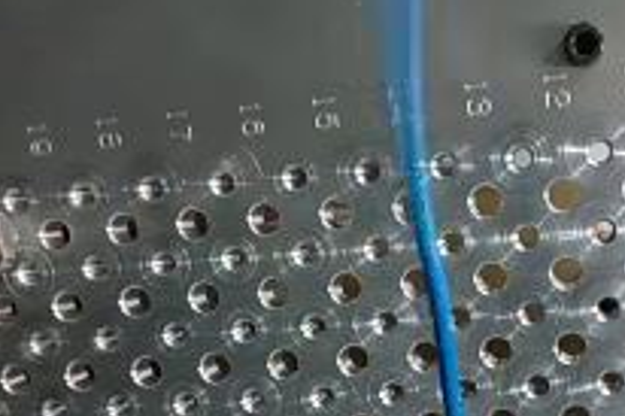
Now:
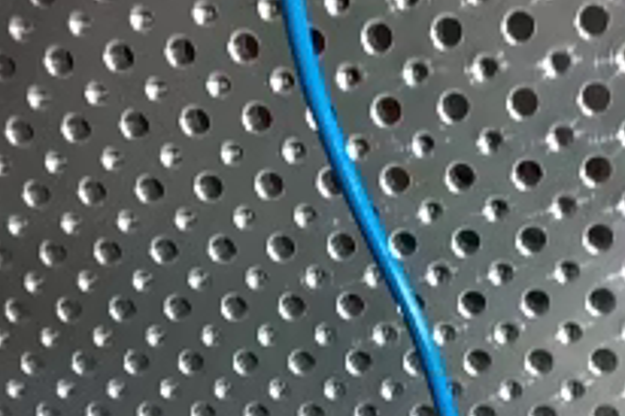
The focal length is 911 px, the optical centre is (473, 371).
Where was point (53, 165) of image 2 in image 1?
out of view
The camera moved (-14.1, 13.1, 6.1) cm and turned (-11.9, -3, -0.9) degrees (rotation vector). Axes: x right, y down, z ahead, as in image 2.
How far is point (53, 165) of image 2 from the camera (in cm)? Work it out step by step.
Match in image 1: out of view, so can't triangulate
Estimated depth ≈ 29.3 cm
